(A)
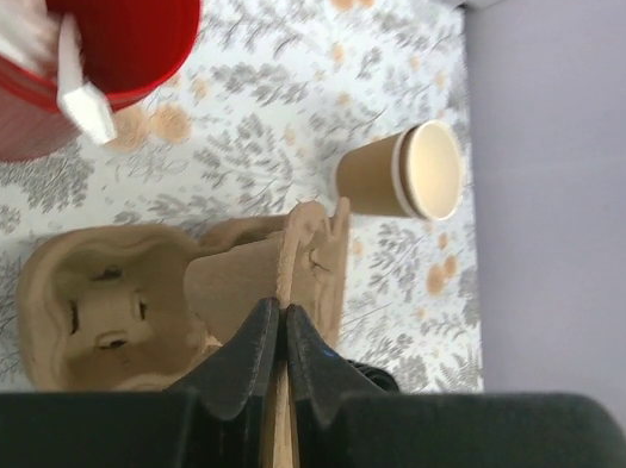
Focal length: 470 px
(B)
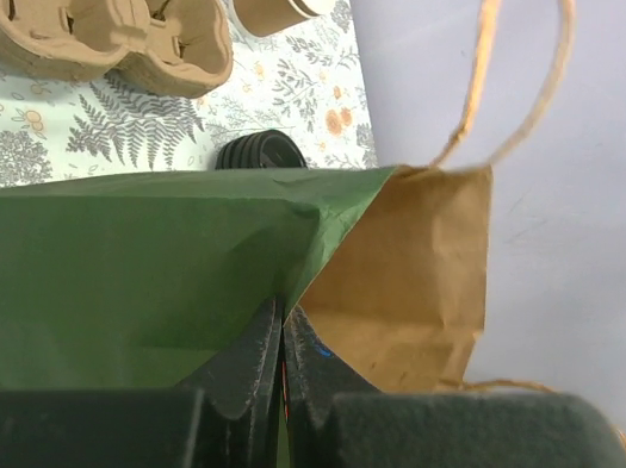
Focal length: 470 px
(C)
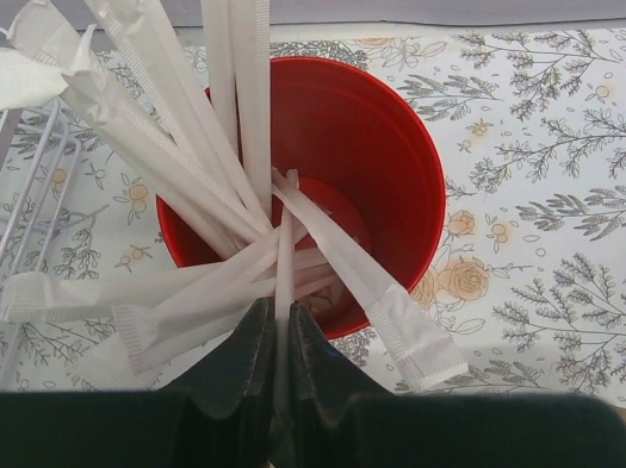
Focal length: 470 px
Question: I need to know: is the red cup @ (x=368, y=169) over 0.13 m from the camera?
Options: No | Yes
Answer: Yes

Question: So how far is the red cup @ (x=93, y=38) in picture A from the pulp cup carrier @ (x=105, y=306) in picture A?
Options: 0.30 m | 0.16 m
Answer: 0.16 m

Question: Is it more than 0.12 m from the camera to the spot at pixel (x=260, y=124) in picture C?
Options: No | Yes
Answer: Yes

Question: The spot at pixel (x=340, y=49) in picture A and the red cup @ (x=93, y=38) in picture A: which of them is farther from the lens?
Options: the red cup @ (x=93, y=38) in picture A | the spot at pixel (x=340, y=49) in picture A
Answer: the spot at pixel (x=340, y=49) in picture A

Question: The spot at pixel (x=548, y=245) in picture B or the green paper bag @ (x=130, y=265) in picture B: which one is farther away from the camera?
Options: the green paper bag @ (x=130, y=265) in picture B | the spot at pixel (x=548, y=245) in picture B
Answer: the spot at pixel (x=548, y=245) in picture B

